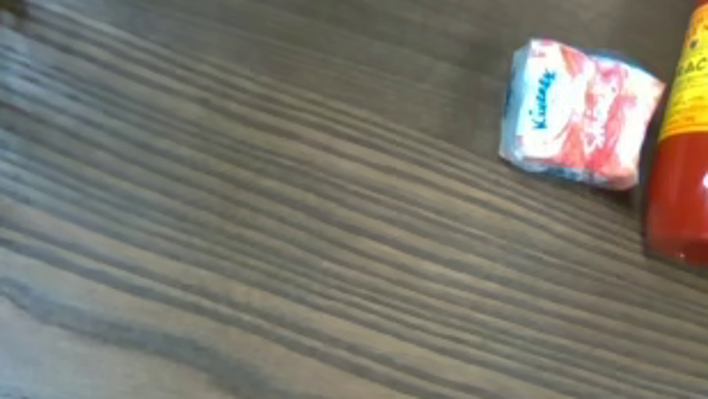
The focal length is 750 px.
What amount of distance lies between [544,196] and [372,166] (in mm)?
85

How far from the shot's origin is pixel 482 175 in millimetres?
349

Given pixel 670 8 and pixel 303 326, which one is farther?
pixel 670 8

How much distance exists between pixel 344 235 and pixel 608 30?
0.552ft

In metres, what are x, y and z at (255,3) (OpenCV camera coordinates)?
(-0.040, -0.084, 0.338)

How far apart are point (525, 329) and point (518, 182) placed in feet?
0.231

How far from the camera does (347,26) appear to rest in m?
0.344

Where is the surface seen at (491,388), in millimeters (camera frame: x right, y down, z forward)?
(65, 89, 341)

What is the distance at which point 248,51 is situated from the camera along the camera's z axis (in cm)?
33.6

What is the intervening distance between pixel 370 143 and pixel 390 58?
0.040m

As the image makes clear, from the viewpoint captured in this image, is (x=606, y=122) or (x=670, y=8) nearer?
(x=606, y=122)

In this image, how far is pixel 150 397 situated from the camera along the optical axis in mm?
317

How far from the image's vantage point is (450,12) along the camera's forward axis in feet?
1.156

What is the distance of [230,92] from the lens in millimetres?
333

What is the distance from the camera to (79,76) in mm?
324

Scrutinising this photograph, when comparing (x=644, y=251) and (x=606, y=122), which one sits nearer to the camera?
(x=606, y=122)

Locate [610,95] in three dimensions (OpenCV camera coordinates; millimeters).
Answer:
(117, -48, 330)

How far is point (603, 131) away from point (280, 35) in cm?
14.9

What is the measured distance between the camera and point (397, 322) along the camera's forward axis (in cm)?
33.6

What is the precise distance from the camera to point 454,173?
1.137 feet

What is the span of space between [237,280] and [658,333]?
208mm
